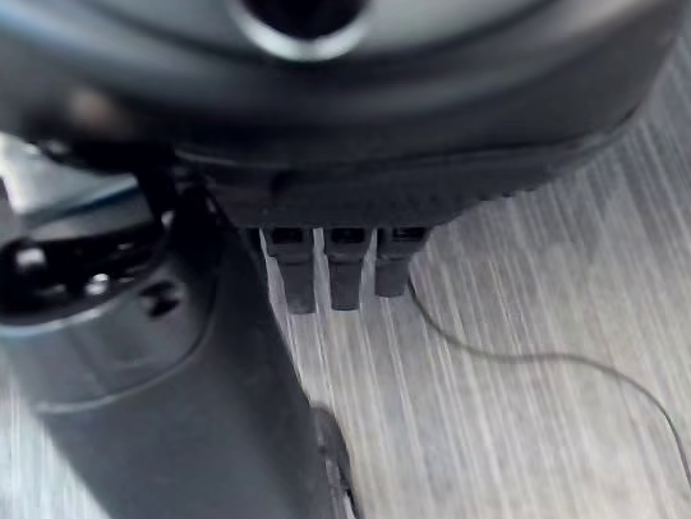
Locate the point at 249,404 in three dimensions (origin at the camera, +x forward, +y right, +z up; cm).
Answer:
(6.4, -1.6, -2.5)

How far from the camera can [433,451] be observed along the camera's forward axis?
571mm

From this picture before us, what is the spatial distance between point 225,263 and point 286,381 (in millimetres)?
28

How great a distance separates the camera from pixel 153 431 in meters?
0.055

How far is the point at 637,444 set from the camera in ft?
1.855

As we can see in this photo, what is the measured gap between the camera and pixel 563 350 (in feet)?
1.985

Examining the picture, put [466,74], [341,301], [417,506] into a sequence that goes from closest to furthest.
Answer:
[466,74], [341,301], [417,506]

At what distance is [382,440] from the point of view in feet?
1.902

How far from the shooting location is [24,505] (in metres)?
0.580

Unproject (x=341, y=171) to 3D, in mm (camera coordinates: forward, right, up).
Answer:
(61, -1, 14)

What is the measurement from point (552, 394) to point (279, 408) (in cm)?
63.6

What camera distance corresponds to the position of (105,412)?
0.169 feet

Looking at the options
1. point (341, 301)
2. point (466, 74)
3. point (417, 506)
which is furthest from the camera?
point (417, 506)

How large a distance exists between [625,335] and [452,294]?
271 mm

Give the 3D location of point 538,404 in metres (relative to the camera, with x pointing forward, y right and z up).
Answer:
(0.583, 0.292, -0.220)

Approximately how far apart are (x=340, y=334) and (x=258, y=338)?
0.574 m

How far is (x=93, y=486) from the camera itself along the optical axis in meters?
0.058

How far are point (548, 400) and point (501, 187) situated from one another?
63.5cm

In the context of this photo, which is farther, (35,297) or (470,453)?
(470,453)

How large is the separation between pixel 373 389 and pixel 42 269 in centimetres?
59.5

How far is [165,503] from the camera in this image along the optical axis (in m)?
0.063

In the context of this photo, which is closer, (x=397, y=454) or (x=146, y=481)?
(x=146, y=481)

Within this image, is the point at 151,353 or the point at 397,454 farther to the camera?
the point at 397,454
